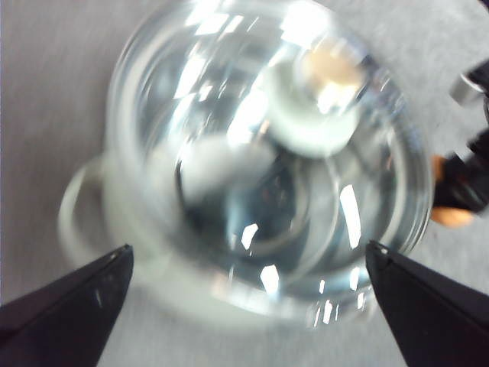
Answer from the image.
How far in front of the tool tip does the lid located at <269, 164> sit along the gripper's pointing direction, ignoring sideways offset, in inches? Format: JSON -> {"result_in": 9.6}
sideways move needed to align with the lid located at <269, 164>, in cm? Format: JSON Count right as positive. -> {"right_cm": 2.1}
